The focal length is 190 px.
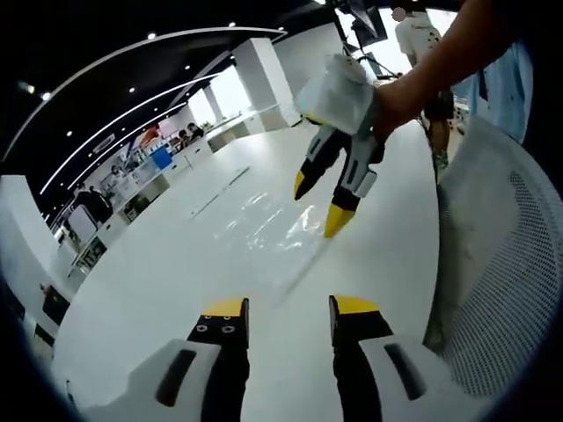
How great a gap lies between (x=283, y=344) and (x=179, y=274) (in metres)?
0.268

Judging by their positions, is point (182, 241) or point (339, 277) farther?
point (182, 241)

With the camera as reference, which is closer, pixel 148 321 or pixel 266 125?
pixel 148 321

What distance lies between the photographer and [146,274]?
0.362 m

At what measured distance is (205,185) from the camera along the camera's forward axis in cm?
68.9

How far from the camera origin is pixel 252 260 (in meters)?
0.298

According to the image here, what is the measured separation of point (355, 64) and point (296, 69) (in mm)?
5261

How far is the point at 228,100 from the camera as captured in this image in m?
4.901

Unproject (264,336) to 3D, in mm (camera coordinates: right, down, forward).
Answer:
(-26, 154, 188)

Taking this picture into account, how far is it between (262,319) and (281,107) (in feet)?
15.099

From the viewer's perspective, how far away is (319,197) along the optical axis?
372 mm

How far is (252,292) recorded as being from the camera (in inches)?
9.77

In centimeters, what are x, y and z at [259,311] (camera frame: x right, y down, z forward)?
(-3.5, 13.4, 21.9)

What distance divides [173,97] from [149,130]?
1.503m

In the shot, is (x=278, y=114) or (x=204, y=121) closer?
(x=278, y=114)

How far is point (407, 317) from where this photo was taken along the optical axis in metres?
0.144

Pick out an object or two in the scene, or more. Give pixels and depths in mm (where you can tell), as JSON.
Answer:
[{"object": "table", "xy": [159, 282], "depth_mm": 324}, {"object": "person", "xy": [422, 44]}, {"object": "bag", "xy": [268, 231], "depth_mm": 342}]

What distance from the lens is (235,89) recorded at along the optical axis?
4.516m
